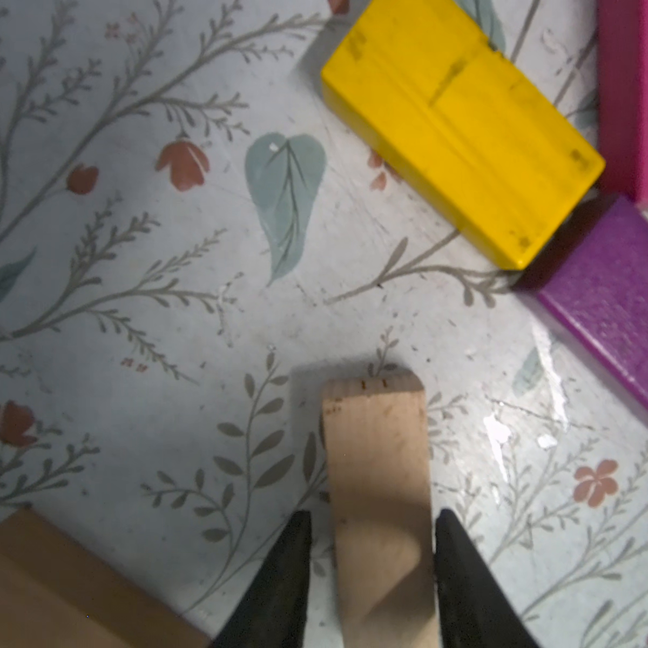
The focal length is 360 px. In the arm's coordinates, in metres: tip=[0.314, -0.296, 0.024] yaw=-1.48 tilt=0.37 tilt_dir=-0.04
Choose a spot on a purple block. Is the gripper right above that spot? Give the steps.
Purple block: at (609, 282)
Spot straight below the gripper: (370, 527)
Offset right in the image ≈ 0.055 m
Offset up in the image ≈ 0.059 m
Image right, in the arm's axes = (cos(yaw), sin(yaw)) = (cos(-1.48), sin(-1.48)) = (0.091, -0.996)
Image up, in the arm's axes = (-sin(yaw), cos(yaw)) = (0.996, 0.091)
Move = offset right × image right + offset up × image up = 0.055 × (0.091, -0.996) + 0.059 × (0.996, 0.091) = (0.064, -0.049) m
Goal = tip + move = (0.314, -0.296) + (0.064, -0.049) = (0.378, -0.345) m
Distance to move = √(0.064² + (-0.049)²) = 0.081 m
Lined up (within 0.02 m)? 0.081 ≥ 0.02, so no
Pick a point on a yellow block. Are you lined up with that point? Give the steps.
Yellow block: at (440, 104)
Spot straight below the gripper: (370, 527)
Offset right in the image ≈ 0.015 m
Offset up in the image ≈ 0.094 m
Image right, in the arm's axes = (cos(yaw), sin(yaw)) = (cos(-1.48), sin(-1.48)) = (0.091, -0.996)
Image up, in the arm's axes = (-sin(yaw), cos(yaw)) = (0.996, 0.091)
Move = offset right × image right + offset up × image up = 0.015 × (0.091, -0.996) + 0.094 × (0.996, 0.091) = (0.095, -0.006) m
Goal = tip + move = (0.314, -0.296) + (0.095, -0.006) = (0.409, -0.302) m
Distance to move = √(0.095² + (-0.006)²) = 0.095 m
Lined up (within 0.02 m)? 0.095 ≥ 0.02, so no
